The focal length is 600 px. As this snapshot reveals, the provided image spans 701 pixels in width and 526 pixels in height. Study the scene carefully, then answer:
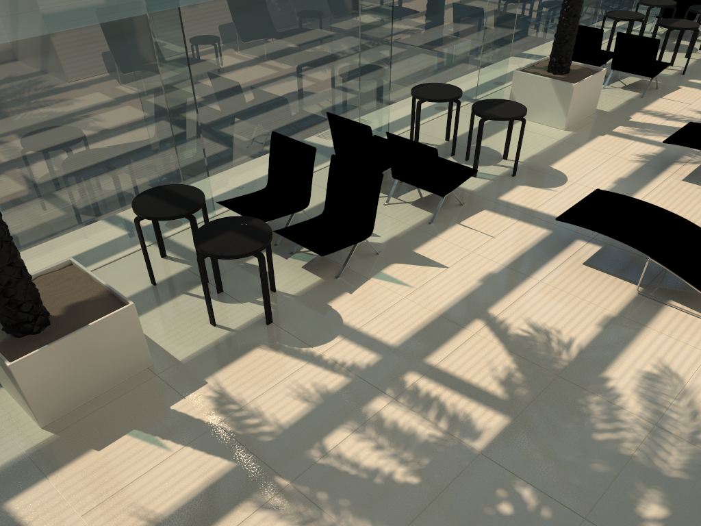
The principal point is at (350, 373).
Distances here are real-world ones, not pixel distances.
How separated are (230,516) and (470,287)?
330 cm

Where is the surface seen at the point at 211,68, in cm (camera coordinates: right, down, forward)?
(-142, -313, 610)

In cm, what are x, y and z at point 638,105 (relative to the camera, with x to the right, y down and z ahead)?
(465, -433, 963)

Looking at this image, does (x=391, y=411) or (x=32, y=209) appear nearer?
(x=391, y=411)

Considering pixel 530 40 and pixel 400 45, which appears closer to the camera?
pixel 400 45

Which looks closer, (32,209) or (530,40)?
(32,209)

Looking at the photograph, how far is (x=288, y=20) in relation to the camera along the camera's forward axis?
6.51m

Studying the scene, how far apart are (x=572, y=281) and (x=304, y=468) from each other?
3.47 m

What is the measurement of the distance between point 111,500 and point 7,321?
152cm

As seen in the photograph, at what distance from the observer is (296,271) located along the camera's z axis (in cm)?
614

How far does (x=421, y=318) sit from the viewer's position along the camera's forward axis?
5.55m

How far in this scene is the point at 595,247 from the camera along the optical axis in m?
6.44

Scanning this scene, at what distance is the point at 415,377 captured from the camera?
4958mm

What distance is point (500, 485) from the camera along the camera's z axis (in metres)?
4.14

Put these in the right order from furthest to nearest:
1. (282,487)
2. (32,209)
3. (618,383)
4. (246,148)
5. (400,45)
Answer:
(400,45) → (246,148) → (32,209) → (618,383) → (282,487)

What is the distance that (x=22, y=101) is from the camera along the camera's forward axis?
196 inches

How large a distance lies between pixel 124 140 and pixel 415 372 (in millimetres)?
3626

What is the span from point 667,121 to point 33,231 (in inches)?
352

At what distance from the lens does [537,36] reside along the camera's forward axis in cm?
1034

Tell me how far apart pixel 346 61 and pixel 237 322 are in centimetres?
400

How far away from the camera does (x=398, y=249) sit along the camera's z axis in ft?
21.1

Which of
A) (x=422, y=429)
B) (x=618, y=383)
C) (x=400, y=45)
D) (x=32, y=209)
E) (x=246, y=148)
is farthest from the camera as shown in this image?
(x=400, y=45)

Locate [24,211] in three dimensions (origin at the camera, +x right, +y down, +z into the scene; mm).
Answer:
(-2950, -1472, 5397)
